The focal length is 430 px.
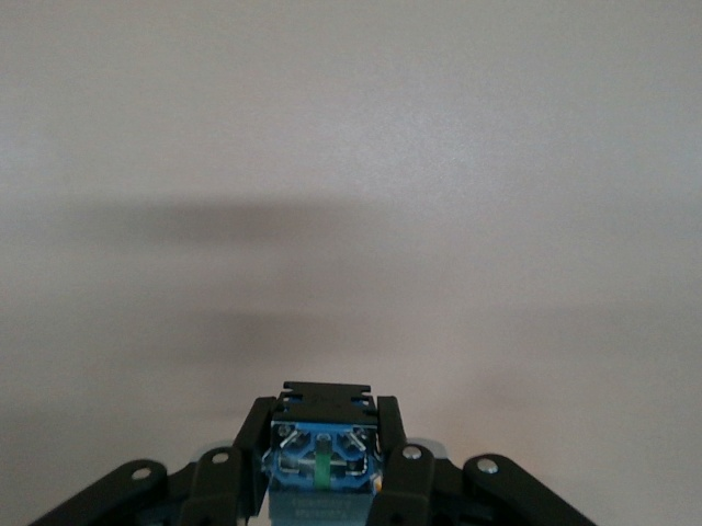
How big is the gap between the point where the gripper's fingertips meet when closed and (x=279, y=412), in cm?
3.1

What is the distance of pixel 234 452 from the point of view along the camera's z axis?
0.119m

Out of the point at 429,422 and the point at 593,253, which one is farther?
the point at 429,422

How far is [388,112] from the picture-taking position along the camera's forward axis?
0.946ft

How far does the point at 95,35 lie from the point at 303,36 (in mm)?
133

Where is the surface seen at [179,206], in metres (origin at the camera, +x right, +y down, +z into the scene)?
(-0.122, -0.041, 0.295)

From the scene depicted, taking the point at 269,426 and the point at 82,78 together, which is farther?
the point at 82,78

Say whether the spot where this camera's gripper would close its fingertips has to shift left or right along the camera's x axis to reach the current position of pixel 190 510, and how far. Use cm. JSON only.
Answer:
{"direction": "left", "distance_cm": 2.4}

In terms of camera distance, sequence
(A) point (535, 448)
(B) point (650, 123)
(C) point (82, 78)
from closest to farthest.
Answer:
(C) point (82, 78) → (B) point (650, 123) → (A) point (535, 448)

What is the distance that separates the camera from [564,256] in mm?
314

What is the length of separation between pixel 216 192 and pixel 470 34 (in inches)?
7.94

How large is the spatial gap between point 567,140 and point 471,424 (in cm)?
22.6

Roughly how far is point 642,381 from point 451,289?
177 millimetres

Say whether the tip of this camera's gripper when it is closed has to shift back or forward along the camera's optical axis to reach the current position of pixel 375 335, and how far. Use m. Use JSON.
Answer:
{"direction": "forward", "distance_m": 0.156}

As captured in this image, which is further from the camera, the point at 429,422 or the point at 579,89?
the point at 429,422

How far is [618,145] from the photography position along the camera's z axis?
0.983 feet

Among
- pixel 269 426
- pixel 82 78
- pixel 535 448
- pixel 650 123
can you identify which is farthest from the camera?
pixel 535 448

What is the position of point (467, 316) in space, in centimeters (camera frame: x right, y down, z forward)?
(8.6, 3.9, 32.0)

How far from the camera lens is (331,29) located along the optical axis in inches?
10.88

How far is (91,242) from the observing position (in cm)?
29.7

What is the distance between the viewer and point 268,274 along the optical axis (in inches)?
12.09

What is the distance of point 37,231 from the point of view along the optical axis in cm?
29.4

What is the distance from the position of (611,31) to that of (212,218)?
30.1cm

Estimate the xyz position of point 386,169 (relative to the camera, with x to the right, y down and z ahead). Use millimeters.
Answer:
(23, -67, 296)

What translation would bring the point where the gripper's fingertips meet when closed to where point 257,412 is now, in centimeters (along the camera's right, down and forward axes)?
(-2.3, -0.9, -1.8)

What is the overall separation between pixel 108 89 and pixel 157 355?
18.8 cm

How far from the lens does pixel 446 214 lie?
0.304 metres
